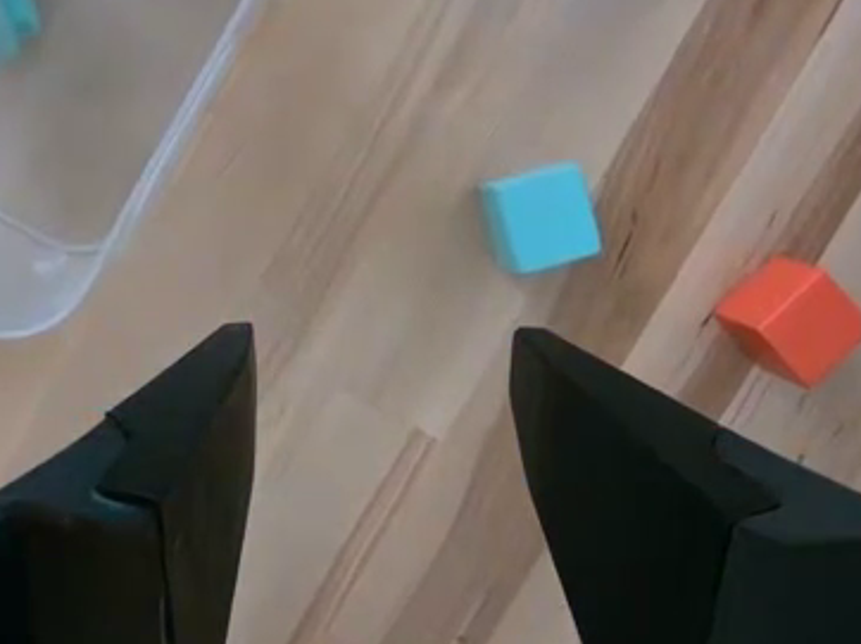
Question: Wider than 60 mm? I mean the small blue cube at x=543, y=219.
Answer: No.

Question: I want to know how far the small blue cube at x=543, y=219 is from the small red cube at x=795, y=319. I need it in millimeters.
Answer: 92

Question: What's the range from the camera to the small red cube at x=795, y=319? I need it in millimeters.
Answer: 253

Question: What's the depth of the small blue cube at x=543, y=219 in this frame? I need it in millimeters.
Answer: 247

